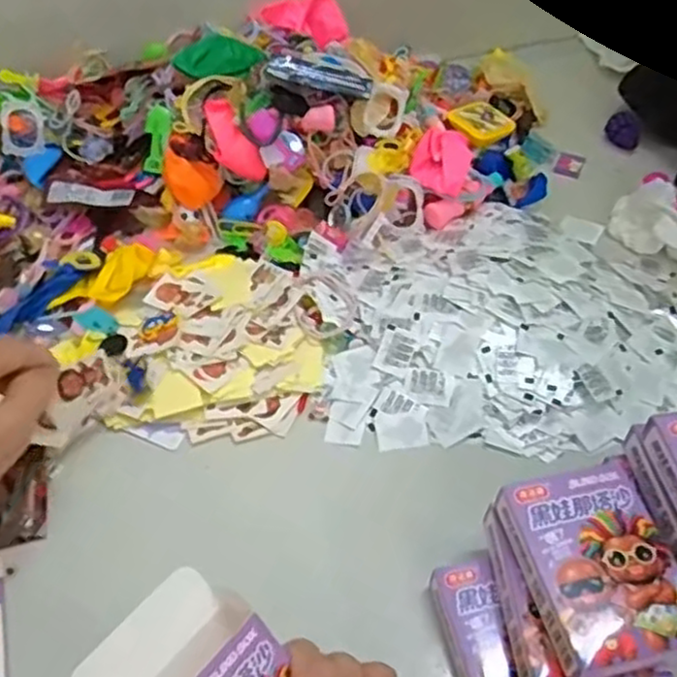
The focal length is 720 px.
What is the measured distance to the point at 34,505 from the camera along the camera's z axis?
431 millimetres

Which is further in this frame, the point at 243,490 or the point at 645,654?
the point at 243,490

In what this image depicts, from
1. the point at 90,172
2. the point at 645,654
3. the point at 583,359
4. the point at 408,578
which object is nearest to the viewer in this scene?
the point at 645,654

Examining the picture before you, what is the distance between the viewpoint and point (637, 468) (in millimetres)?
378

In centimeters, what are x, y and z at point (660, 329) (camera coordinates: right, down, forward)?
(22.2, -0.6, 49.6)

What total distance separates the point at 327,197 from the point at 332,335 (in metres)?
0.130

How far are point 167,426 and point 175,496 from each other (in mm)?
45

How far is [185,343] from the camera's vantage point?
482 mm

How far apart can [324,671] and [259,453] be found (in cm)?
16.6

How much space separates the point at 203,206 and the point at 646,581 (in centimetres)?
39.9

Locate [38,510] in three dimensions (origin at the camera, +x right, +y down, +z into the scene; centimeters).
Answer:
(-17.9, 10.3, 43.1)

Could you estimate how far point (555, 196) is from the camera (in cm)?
64.3

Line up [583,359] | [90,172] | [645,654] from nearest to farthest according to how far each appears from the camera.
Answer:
[645,654], [583,359], [90,172]

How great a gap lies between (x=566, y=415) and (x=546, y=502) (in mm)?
114

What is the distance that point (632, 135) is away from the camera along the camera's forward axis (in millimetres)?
619

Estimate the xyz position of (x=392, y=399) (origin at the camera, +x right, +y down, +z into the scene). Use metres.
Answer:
(0.035, 0.039, 0.467)

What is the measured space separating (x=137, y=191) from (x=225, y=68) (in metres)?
0.118

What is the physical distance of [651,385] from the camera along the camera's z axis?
1.540 feet

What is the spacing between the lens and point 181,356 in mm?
477

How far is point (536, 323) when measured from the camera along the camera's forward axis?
1.547 feet

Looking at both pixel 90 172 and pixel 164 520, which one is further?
pixel 90 172

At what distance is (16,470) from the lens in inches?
17.17

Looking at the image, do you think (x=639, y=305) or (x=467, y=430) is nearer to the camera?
(x=467, y=430)
